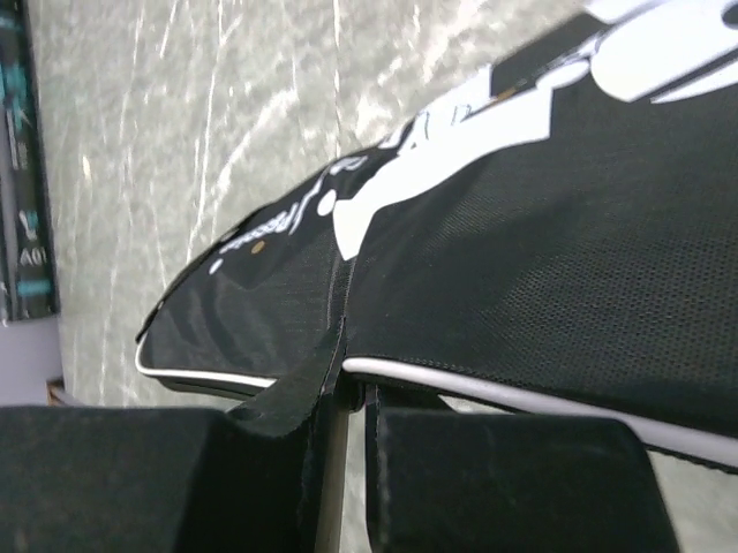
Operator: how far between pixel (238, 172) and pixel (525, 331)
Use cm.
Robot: 28.1 cm
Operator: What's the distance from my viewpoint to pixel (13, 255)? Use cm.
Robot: 53.9 cm
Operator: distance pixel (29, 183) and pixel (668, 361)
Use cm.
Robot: 67.8 cm
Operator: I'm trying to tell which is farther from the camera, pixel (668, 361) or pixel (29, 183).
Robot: Pixel (29, 183)
